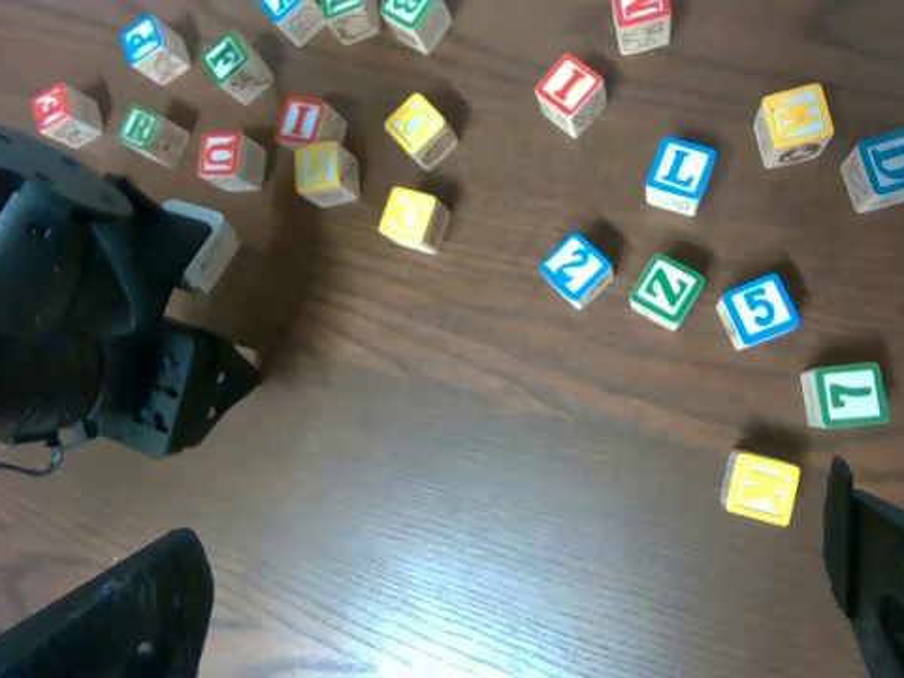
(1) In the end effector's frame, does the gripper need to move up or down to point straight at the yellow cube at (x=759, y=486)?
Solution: Down.
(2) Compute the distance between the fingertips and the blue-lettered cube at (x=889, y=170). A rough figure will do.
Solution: Approximately 31 centimetres.
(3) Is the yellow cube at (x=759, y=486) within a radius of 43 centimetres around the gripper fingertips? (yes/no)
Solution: Yes.
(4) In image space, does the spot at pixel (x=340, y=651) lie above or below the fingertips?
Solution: Below.
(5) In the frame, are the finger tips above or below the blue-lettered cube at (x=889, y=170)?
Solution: Below.
